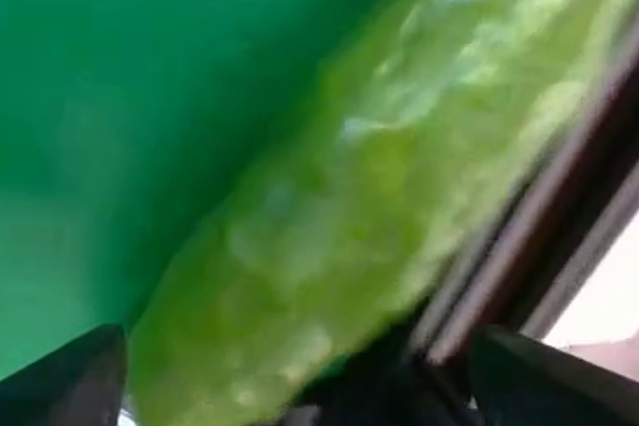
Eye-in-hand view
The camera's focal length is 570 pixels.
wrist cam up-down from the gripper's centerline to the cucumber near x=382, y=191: Up by 28 millimeters.
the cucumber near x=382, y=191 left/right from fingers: Right by 15 millimeters.
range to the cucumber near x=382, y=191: 117 millimeters.
